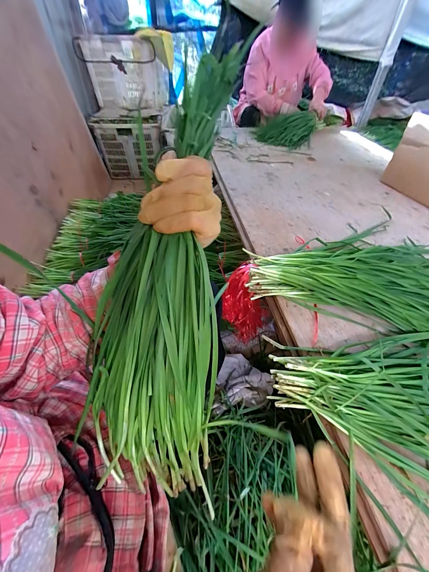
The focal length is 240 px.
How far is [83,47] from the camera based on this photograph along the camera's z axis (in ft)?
4.574

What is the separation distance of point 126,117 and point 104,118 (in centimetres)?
13.5

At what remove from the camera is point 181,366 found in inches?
9.19

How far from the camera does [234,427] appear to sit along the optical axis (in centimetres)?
51.9

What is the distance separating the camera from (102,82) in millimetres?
1487

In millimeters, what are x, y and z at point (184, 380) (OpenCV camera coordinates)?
(-31, 96, 238)

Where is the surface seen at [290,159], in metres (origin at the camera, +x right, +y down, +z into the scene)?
(0.352, -0.583, 1.087)

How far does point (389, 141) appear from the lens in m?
1.989

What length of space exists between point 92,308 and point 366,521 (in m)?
0.431

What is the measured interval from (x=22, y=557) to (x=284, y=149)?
1.384 m

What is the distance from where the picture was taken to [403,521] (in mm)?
282

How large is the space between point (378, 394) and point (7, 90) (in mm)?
1379

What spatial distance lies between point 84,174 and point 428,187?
151.2 cm

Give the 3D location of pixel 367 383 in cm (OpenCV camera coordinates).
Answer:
(23.6, 15.0, 36.3)

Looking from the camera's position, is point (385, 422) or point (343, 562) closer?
point (343, 562)

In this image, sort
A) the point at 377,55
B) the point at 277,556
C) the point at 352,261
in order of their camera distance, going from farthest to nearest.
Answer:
the point at 377,55 > the point at 352,261 > the point at 277,556

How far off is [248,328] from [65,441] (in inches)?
16.94

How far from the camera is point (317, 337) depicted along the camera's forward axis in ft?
1.468

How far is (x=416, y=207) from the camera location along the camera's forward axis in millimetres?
798

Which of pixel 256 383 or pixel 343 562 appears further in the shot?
pixel 256 383

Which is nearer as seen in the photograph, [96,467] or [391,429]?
[96,467]

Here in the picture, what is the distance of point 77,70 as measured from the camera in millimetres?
1430

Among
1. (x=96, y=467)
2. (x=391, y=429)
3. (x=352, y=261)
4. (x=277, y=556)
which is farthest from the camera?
(x=352, y=261)
